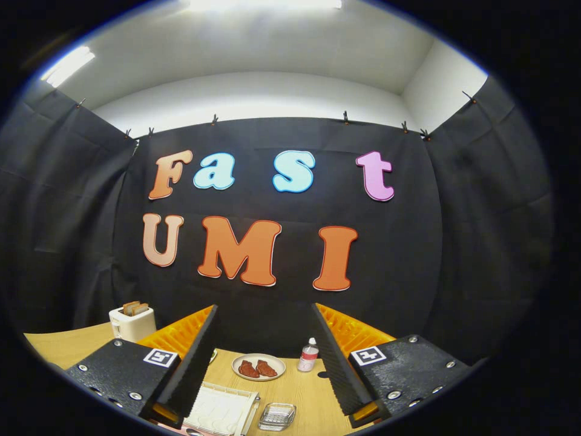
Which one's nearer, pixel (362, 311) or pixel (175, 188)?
Pixel (362, 311).
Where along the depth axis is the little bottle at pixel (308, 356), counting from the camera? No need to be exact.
50 cm.
